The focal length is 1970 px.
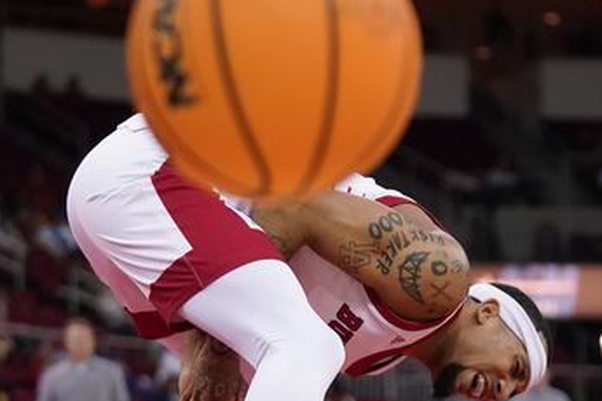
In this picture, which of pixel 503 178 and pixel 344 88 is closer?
pixel 344 88

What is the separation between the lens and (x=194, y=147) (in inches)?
156

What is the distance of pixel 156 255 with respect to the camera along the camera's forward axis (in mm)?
4677

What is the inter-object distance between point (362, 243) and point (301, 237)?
171 mm

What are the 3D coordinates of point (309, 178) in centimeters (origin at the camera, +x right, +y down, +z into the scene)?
(2, -4, 396)

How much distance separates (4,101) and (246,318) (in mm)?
26523

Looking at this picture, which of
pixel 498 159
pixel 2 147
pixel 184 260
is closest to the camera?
pixel 184 260

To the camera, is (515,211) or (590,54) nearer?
(515,211)

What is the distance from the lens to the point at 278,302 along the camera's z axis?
451 cm

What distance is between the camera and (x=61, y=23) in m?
34.2

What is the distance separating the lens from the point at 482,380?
4.88 m

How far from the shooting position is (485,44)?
37099mm

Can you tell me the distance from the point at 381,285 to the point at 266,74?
3.19ft

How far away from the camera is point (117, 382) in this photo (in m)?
12.4

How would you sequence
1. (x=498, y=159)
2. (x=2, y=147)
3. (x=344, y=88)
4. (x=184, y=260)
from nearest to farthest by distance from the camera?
(x=344, y=88), (x=184, y=260), (x=2, y=147), (x=498, y=159)

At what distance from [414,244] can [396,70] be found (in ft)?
2.54

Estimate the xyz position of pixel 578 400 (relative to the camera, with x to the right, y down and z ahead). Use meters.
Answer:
(3.81, 2.74, 27.01)

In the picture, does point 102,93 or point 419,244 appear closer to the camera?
point 419,244

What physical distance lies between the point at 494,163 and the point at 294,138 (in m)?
29.7

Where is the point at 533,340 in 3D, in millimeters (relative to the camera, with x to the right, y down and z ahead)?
(585, 354, 4958)

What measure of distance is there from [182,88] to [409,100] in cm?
48

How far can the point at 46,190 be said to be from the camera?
27.2 meters

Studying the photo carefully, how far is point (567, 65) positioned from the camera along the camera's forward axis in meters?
35.6
